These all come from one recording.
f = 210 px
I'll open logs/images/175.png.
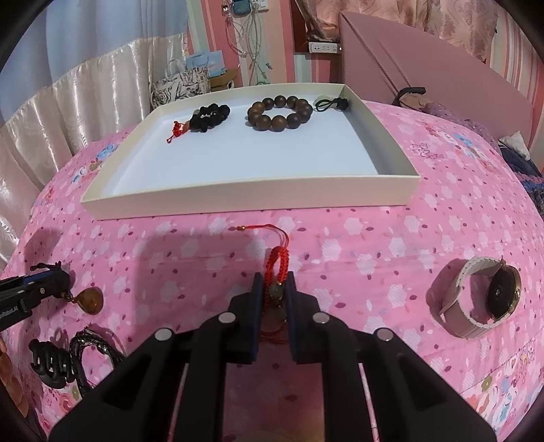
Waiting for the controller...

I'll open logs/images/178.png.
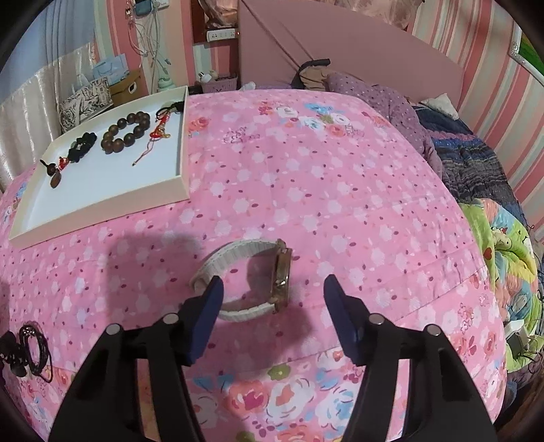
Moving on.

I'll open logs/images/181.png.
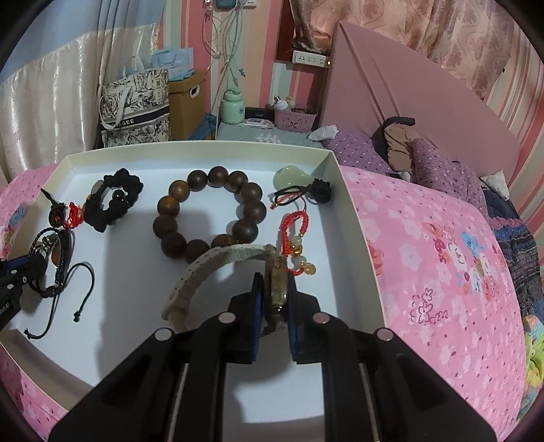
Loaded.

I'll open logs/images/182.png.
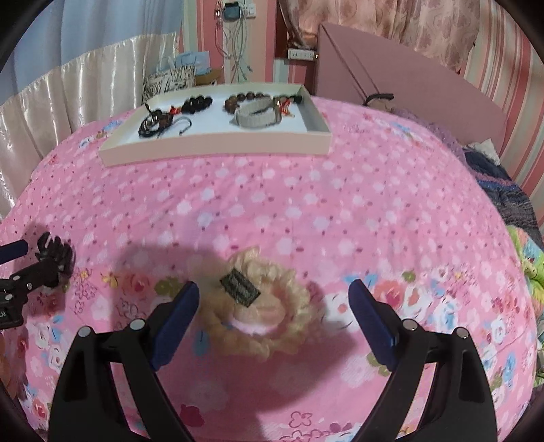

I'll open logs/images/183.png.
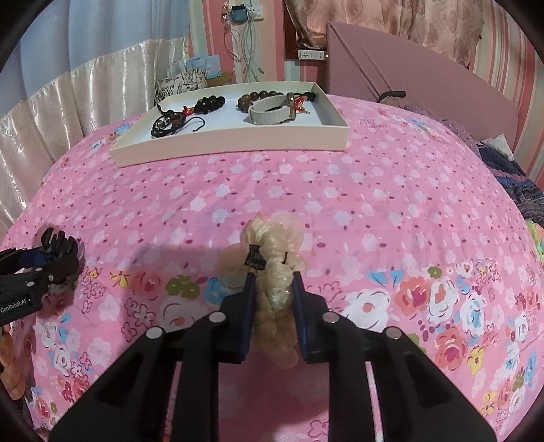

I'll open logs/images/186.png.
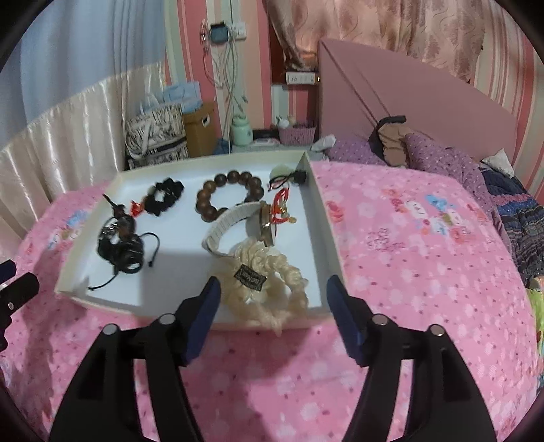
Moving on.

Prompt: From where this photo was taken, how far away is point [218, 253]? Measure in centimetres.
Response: 20.1 cm

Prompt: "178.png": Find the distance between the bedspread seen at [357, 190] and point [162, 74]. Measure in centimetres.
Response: 118.0 cm

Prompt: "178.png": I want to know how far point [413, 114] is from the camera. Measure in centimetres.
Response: 72.1 cm

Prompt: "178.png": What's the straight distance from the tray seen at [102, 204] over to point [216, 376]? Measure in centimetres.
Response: 18.8 cm

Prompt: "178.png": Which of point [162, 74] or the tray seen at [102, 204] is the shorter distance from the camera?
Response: the tray seen at [102, 204]

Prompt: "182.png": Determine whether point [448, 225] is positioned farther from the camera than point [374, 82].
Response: no

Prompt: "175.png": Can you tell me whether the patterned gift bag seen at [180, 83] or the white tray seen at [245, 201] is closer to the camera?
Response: the white tray

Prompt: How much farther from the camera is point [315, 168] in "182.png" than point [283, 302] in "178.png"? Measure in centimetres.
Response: 10.9 cm

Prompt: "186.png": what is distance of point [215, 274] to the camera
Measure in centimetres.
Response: 19.6 cm

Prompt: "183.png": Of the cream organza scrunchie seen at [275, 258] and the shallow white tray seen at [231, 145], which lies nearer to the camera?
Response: the cream organza scrunchie

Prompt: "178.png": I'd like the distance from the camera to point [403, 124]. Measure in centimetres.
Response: 68.0 cm

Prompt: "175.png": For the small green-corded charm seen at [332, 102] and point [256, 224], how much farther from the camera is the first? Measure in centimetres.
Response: 10.4 cm

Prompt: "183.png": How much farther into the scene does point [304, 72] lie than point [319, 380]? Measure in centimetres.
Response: 89.2 cm

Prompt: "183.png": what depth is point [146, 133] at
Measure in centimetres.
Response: 31.3 cm

